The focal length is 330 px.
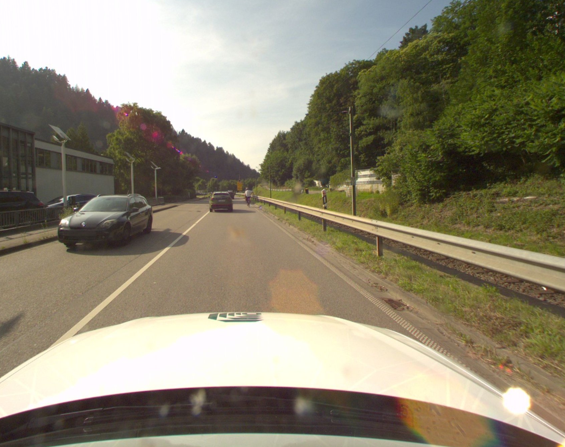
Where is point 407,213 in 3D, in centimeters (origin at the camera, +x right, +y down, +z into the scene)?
(760, -76, 2215)

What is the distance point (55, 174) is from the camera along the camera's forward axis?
87.6ft

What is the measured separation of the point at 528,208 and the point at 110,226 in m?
16.1

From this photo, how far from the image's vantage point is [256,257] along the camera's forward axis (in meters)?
7.43

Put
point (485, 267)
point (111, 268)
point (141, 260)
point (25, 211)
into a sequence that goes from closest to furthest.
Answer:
1. point (485, 267)
2. point (111, 268)
3. point (141, 260)
4. point (25, 211)

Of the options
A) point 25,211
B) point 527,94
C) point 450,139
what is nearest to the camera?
point 25,211

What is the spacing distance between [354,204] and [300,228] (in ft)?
67.8

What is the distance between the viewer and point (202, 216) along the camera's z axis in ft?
62.5

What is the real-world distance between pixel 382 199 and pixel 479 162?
19.2 ft

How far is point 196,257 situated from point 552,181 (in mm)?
16064

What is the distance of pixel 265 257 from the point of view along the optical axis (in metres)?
7.57

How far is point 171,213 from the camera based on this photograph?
21.8 meters

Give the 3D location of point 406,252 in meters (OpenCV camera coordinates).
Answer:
(2.62, 0.59, 7.79)

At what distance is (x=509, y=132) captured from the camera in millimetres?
16143

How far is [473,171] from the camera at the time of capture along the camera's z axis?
20.6m

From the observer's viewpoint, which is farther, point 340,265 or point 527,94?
point 527,94

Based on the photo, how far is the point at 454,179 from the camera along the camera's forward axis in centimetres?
2106

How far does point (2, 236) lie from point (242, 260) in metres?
8.49

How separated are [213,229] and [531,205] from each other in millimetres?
13159

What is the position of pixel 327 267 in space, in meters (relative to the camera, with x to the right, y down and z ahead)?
(0.81, 0.83, 6.76)

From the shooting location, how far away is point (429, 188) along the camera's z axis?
832 inches

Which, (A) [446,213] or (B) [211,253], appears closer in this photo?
(B) [211,253]

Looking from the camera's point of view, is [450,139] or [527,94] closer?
[527,94]
